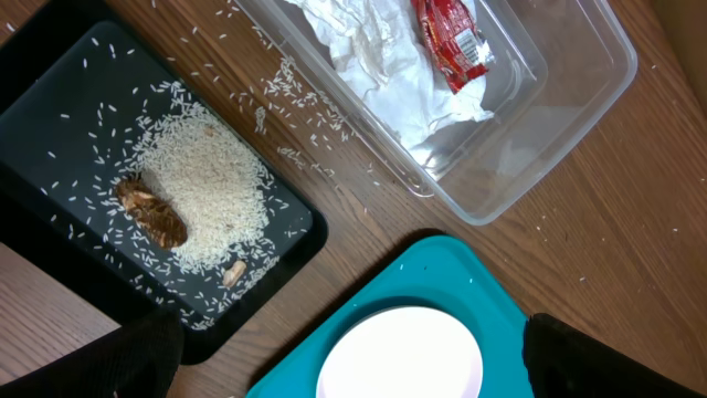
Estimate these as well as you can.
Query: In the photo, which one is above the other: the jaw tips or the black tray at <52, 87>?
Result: The black tray at <52, 87>
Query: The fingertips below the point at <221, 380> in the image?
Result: No
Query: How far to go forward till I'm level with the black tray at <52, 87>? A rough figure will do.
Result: ~220mm
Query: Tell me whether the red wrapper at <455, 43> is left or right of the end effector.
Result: Right
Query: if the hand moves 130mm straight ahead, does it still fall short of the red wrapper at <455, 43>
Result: Yes
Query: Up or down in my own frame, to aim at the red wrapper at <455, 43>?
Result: Up
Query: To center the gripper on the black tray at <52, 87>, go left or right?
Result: Left
